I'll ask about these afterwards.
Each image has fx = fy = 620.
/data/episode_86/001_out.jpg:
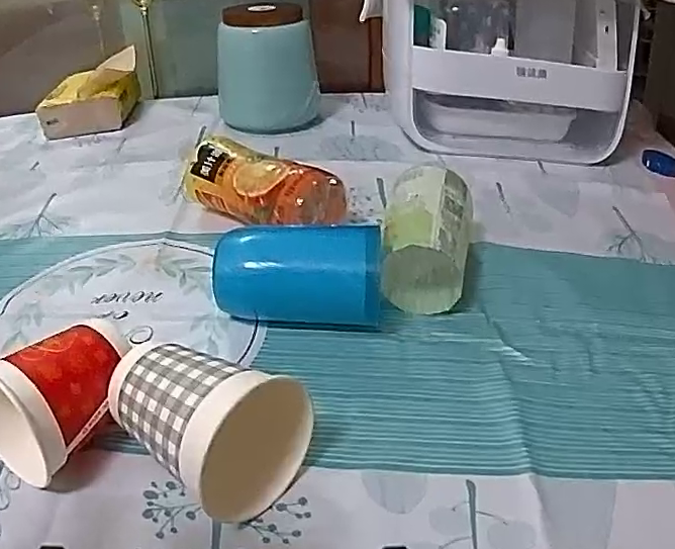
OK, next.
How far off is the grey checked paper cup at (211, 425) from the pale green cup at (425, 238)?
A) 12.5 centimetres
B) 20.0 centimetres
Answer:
B
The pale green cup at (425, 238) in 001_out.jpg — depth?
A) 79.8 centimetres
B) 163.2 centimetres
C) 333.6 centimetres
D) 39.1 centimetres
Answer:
D
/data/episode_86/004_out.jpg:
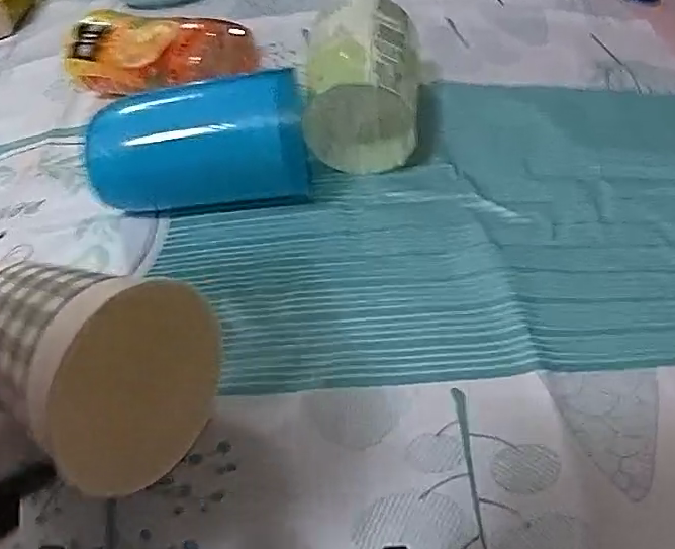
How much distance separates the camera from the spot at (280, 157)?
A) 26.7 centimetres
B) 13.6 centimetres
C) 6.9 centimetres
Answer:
A
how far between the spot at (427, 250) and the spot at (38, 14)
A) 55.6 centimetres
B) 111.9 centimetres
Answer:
A
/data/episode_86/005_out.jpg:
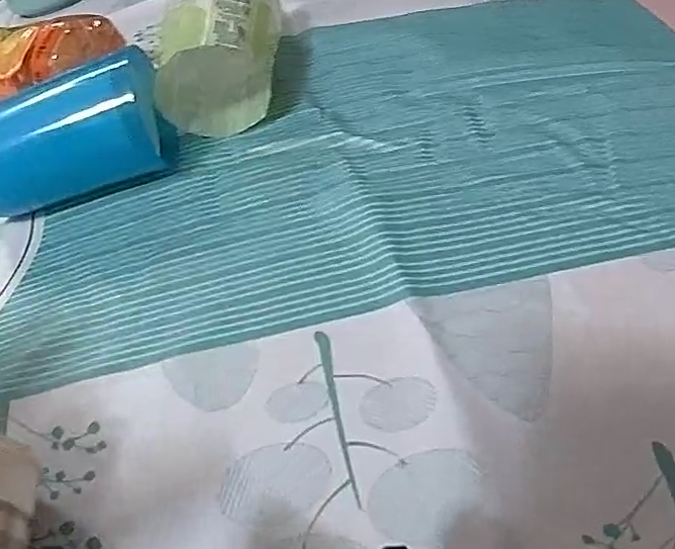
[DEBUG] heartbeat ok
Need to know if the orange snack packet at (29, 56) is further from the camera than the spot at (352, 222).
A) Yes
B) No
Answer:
A
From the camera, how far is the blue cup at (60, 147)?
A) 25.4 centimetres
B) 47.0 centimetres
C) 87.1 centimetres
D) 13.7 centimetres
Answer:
A
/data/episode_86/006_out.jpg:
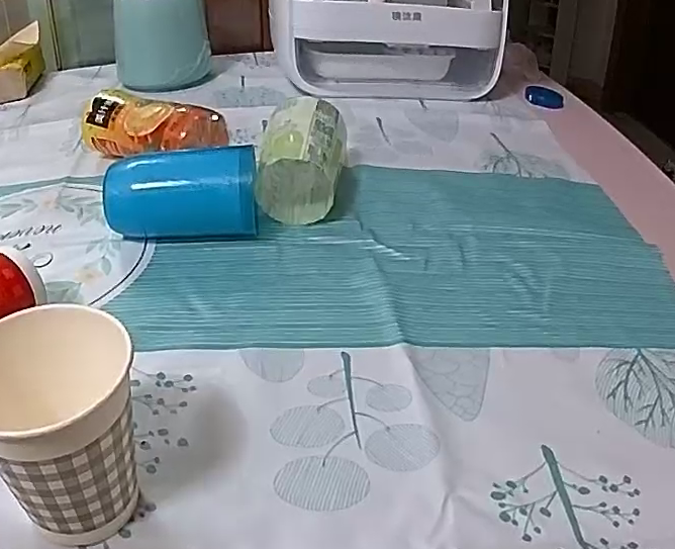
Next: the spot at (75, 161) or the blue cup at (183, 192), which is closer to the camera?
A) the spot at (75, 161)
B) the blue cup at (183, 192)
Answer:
B
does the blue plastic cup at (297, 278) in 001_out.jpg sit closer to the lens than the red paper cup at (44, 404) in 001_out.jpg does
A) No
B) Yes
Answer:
A
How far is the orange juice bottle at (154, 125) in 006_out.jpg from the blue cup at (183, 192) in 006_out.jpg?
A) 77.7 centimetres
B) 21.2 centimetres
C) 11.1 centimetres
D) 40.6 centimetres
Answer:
C
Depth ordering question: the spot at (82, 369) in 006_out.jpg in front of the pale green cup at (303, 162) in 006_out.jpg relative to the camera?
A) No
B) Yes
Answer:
B
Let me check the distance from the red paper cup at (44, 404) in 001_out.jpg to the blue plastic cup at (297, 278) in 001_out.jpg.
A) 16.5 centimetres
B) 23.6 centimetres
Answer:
A
